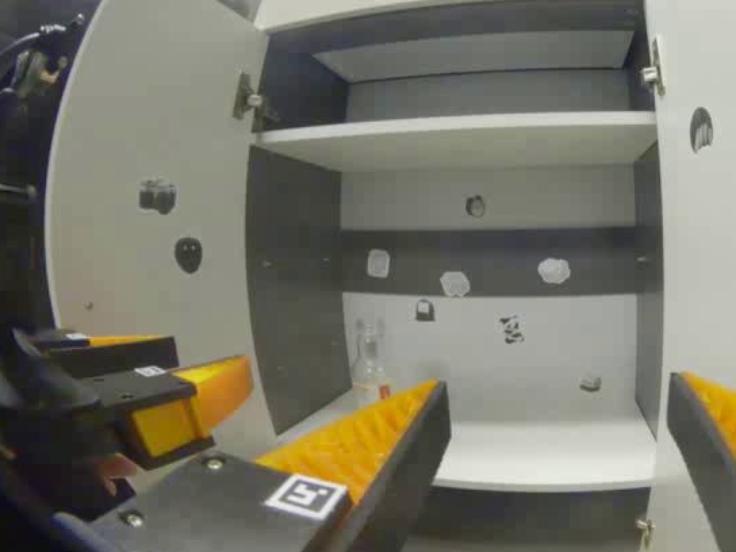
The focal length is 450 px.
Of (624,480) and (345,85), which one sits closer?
(624,480)

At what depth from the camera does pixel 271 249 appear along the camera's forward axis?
0.587 meters

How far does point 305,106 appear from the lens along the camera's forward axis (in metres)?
0.607

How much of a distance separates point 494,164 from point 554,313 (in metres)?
0.288

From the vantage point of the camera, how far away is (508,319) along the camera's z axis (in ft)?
2.246

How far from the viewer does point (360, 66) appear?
2.089ft

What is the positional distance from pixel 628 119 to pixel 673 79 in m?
0.075

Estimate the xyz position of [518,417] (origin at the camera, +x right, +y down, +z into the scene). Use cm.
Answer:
(22.5, 27.2, 65.9)

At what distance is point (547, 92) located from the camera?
606 millimetres

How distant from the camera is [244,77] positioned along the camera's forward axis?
18.50 inches

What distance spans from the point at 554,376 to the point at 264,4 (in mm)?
788

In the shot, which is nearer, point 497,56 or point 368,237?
point 497,56

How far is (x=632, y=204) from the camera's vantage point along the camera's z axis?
0.570 metres

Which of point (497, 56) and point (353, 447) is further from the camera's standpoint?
point (497, 56)

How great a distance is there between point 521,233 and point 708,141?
1.459ft

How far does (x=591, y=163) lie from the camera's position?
0.561 metres

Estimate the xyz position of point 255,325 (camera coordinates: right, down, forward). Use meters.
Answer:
(-0.151, 0.074, 0.554)

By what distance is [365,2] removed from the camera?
0.435 metres

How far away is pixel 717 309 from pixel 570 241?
42.7cm

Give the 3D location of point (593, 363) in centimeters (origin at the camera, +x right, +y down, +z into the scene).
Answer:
(35.3, 17.6, 63.5)

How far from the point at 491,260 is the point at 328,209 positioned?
286 mm

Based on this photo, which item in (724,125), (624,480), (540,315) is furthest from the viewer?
(540,315)

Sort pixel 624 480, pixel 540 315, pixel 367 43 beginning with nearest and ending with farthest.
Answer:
pixel 624 480 < pixel 367 43 < pixel 540 315
